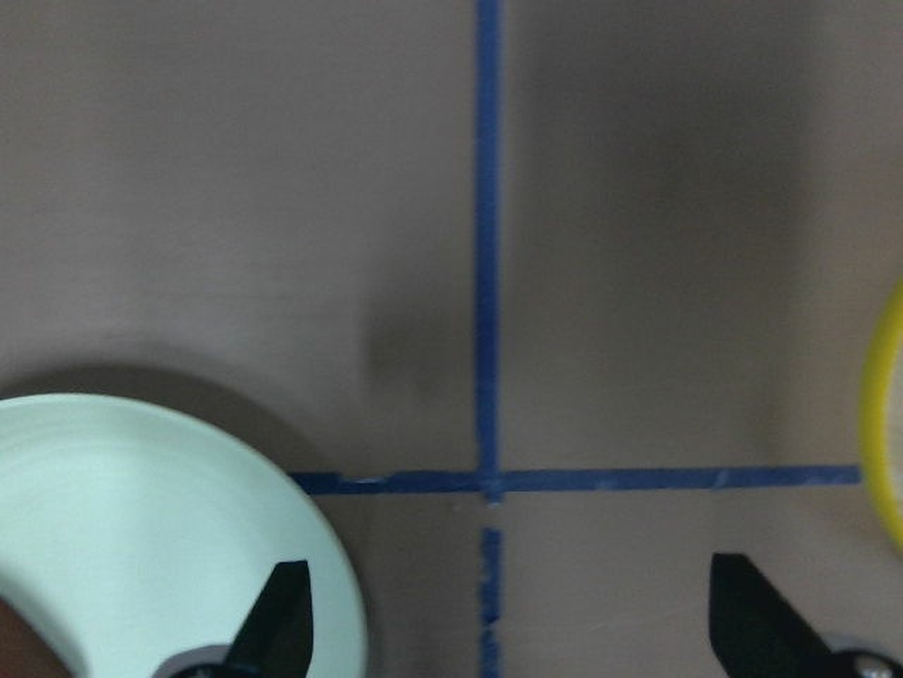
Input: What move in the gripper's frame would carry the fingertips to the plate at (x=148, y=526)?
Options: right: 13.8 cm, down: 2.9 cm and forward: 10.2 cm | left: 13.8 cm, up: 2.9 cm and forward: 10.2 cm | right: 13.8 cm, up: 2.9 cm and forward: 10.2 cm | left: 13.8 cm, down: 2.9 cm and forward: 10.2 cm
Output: left: 13.8 cm, down: 2.9 cm and forward: 10.2 cm
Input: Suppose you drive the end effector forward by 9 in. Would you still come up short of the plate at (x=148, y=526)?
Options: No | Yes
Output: No
